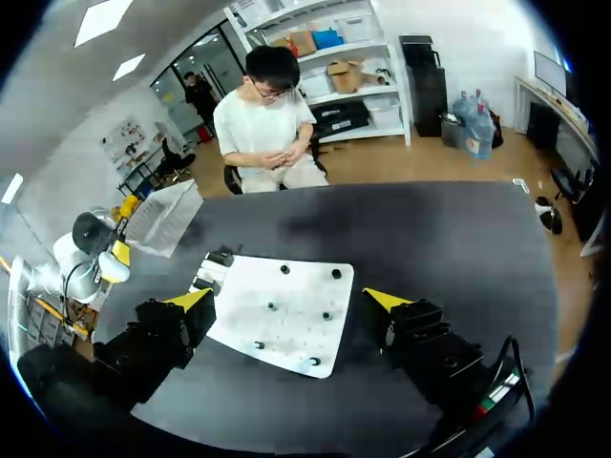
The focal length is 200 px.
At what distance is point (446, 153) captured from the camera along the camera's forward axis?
4.337 feet

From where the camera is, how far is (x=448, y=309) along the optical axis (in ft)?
0.586

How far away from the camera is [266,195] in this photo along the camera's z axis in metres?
0.476

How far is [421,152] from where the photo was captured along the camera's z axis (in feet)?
4.726

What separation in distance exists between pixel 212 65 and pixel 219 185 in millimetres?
2849

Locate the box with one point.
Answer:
(162,218)

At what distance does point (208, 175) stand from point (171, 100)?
2.942 m

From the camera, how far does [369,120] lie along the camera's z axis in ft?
5.715

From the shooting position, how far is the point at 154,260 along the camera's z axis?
0.493 m

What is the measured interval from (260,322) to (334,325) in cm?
10.7

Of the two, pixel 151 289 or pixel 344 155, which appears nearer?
pixel 151 289

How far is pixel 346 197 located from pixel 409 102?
190.0 cm

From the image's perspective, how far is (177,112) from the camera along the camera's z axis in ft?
12.390

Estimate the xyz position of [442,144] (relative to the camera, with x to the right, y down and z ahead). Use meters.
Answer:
(1.374, -0.727, 1.404)

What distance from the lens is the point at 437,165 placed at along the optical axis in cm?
127.9

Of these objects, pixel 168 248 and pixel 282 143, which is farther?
pixel 282 143

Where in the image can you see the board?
[295,333]

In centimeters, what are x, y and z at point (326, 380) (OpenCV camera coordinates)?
(3.9, 18.7, 18.4)

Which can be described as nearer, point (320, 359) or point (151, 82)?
point (320, 359)
